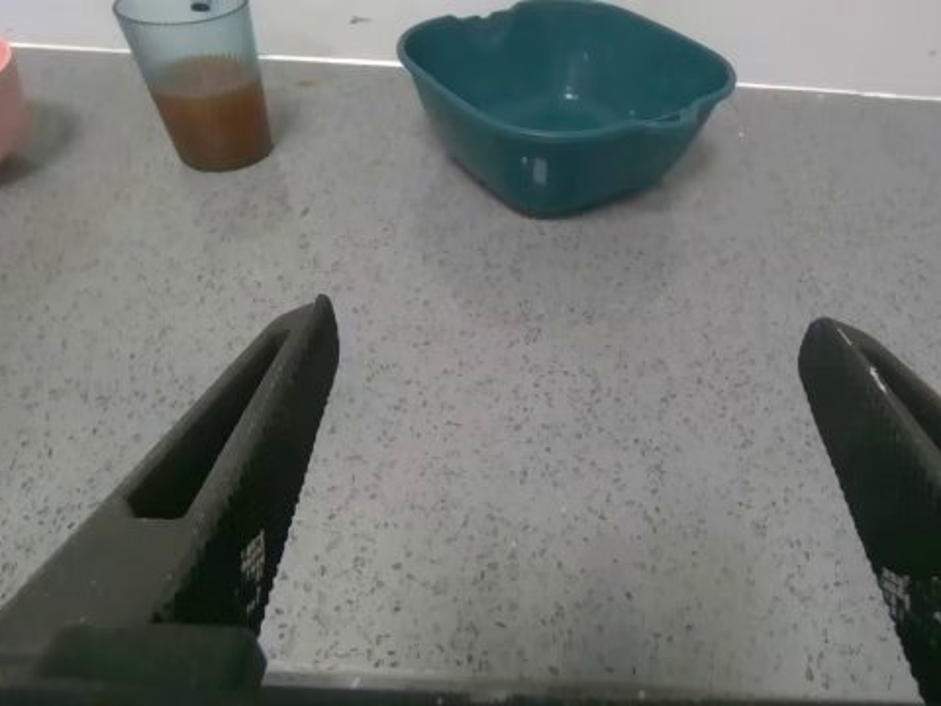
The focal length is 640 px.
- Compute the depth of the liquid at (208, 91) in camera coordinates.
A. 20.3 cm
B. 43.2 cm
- B
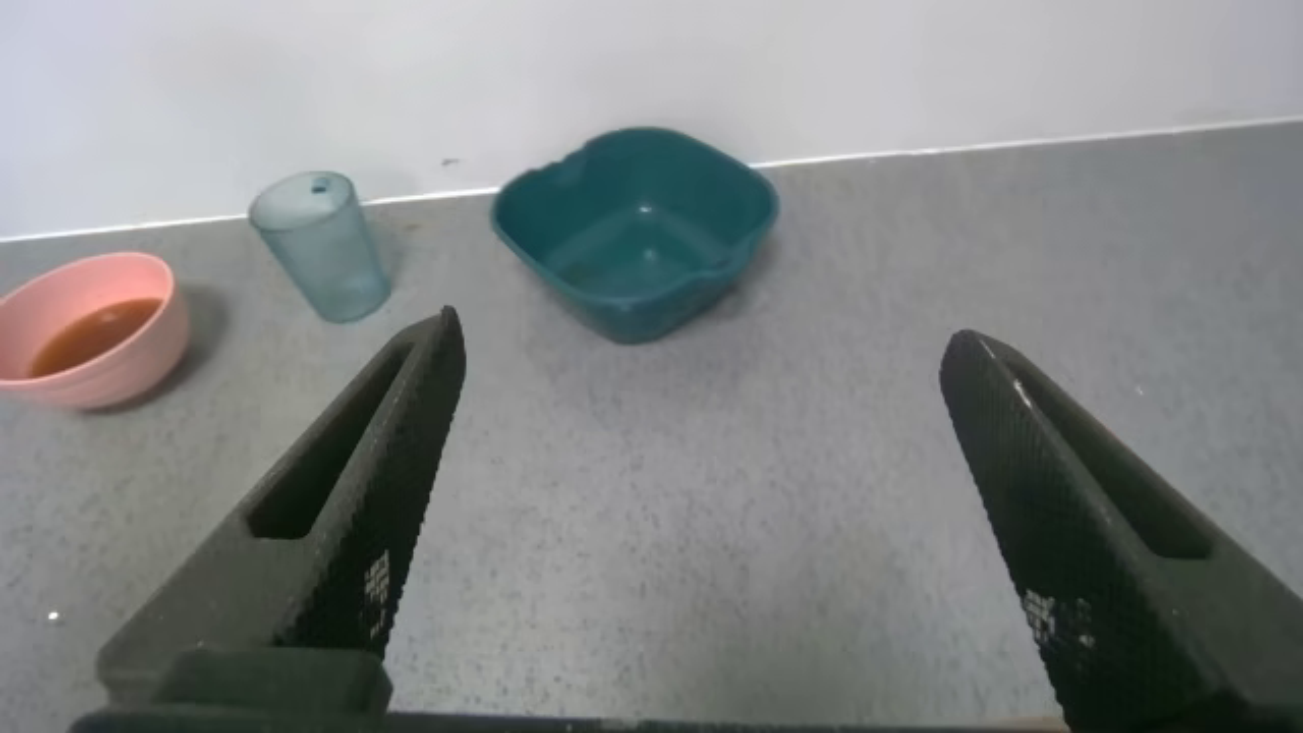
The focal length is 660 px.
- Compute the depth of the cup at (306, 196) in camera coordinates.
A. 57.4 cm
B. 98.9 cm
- A
